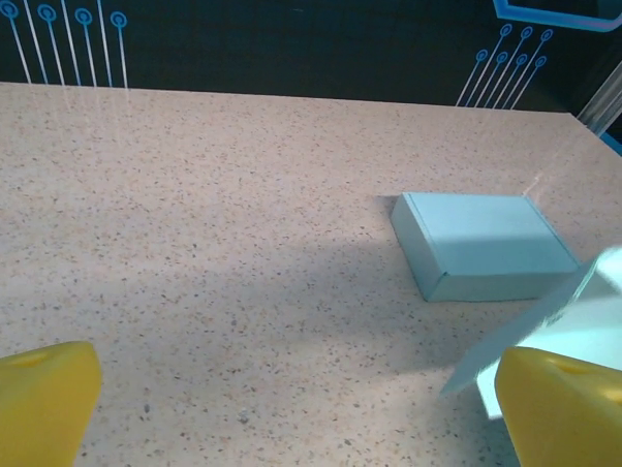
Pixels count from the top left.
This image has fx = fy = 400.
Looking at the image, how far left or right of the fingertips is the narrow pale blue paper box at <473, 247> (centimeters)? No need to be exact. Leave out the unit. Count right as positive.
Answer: 16
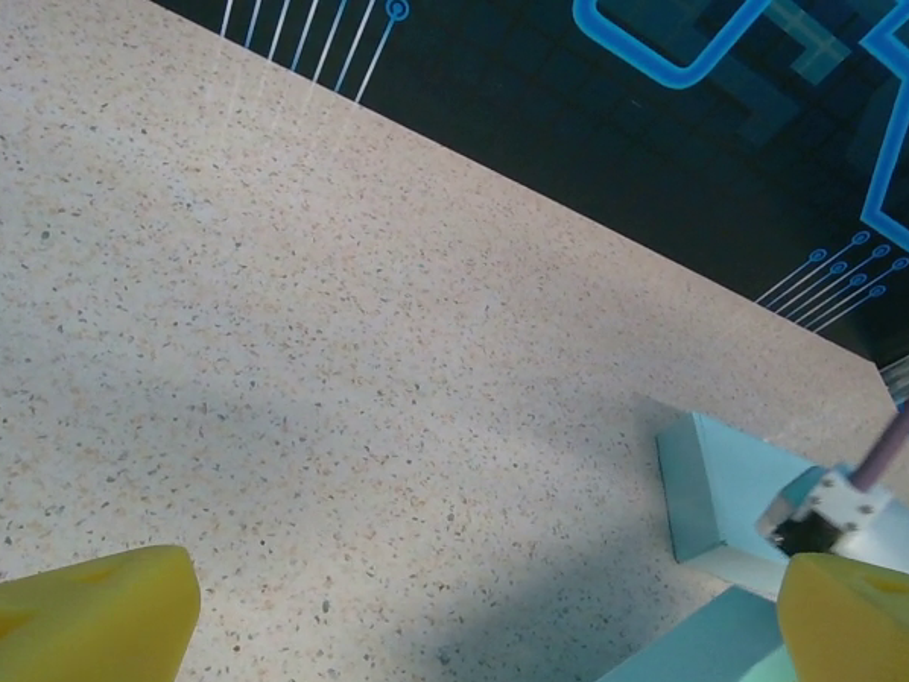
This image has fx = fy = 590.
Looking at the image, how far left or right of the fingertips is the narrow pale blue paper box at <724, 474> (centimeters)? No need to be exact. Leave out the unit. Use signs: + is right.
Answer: 17
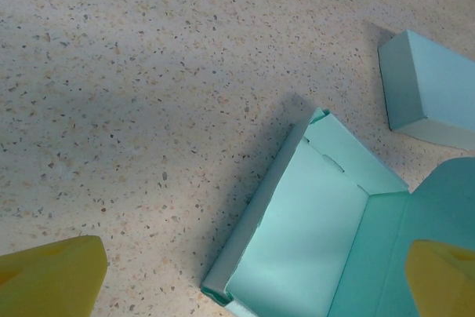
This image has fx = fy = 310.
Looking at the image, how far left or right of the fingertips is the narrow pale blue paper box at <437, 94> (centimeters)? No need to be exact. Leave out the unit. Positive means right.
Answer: 19
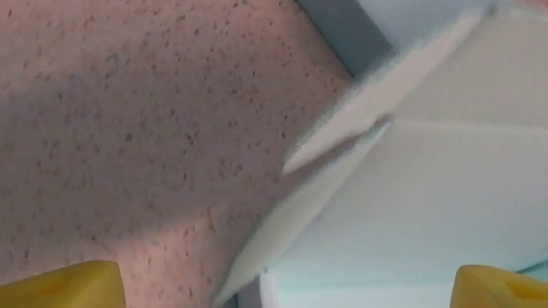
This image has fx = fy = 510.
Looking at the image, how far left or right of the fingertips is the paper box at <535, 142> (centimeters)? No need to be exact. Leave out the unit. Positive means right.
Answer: 6
